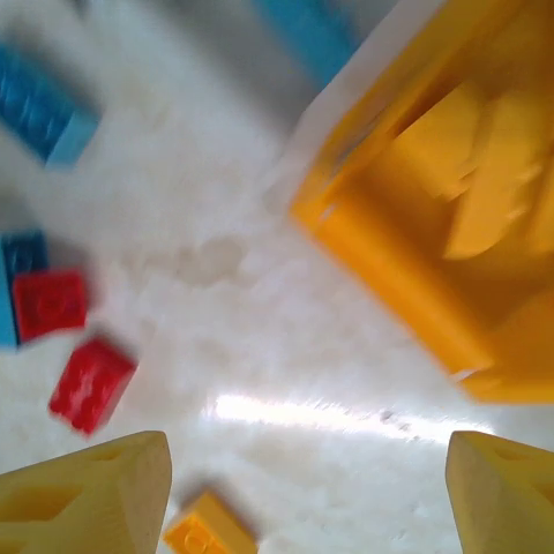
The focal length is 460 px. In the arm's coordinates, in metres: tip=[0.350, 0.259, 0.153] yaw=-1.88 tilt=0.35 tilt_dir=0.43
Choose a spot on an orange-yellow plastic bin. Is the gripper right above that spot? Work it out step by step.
Orange-yellow plastic bin: at (398, 271)
Going straight down, the gripper lands at: (374, 297)
Gap right in the image ≈ 0.014 m
Gap up in the image ≈ 0.021 m
Image right, in the arm's axes = (cos(yaw), sin(yaw)) = (cos(-1.88), sin(-1.88)) = (-0.304, -0.953)
Image up, in the arm's axes = (-sin(yaw), cos(yaw)) = (0.953, -0.304)
Move = gap right × image right + gap up × image up = 0.014 × (-0.304, -0.953) + 0.021 × (0.953, -0.304) = (0.016, -0.020) m
Target = tip + move = (0.350, 0.259) + (0.016, -0.020) = (0.366, 0.239) m
Distance to move = √(0.016² + (-0.020)²) = 0.026 m
Lined up (within 0.02 m)? 0.026 ≥ 0.02, so no
